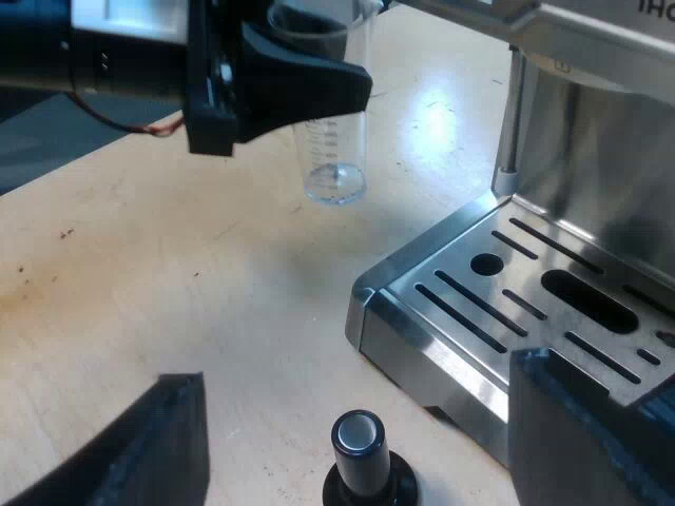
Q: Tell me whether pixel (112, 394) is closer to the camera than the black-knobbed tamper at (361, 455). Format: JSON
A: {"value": false}
